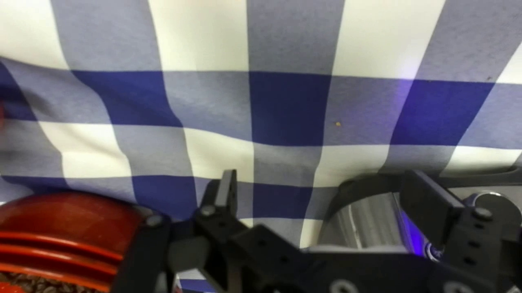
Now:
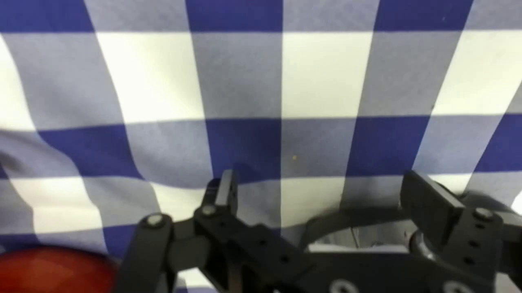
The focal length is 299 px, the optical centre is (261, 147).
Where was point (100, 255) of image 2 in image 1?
[127, 203]
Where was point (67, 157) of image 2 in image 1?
[99, 102]
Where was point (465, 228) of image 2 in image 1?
on the gripper
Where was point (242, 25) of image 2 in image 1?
out of view
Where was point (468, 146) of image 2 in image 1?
out of view
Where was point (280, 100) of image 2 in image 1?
[334, 56]
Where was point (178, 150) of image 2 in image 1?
[216, 103]
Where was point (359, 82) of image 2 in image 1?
[426, 40]
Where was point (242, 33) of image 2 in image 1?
out of view
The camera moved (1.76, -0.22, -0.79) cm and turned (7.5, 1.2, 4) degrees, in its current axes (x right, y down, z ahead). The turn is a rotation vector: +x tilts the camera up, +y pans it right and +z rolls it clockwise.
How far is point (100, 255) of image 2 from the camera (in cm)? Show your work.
Same point in image 1: (127, 203)
Lens distortion: small
Without the rotation = (127, 203) rotated by (-7.5, -1.2, -4) degrees = (120, 256)
Shift in x = 120 - 100 = 20 px
Pixels from centre = 120 - 261 = -141 px
Depth = (focal length × move right - pixels from centre × move ahead) / shift = (299 × 1.76 - (-141) × (-0.79)) / 20 = (526.24 - 111.39) / 20 = 414.85 / 20 = 20.7 cm
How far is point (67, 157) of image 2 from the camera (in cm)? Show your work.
Same point in image 1: (99, 102)
Lens distortion: small
Without the rotation = (99, 102) rotated by (-7.5, -1.2, -4) degrees = (91, 153)
Shift in x = 91 - 67 = 24 px
Pixels from centre = 91 - 261 = -170 px
Depth = (focal length × move right - pixels from centre × move ahead) / shift = (299 × 1.76 - (-170) × (-0.79)) / 24 = (526.24 - 134.3) / 24 = 391.94 / 24 = 16.3 cm
